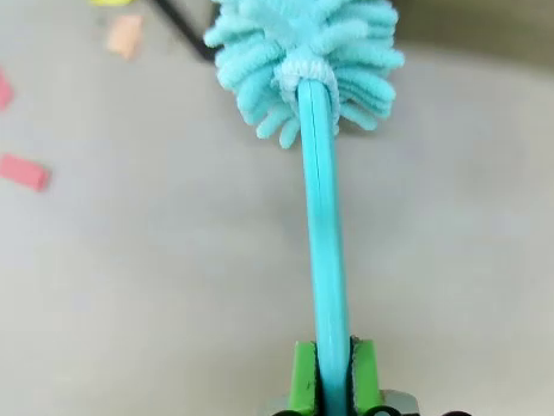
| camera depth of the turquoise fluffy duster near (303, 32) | 14 cm |
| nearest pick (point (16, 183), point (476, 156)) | Point (476, 156) |
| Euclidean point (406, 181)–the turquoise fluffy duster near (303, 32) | 11 cm |
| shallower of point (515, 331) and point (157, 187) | Point (515, 331) |
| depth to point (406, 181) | 22 cm |
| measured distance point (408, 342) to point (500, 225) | 8 cm |
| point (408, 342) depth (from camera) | 21 cm |
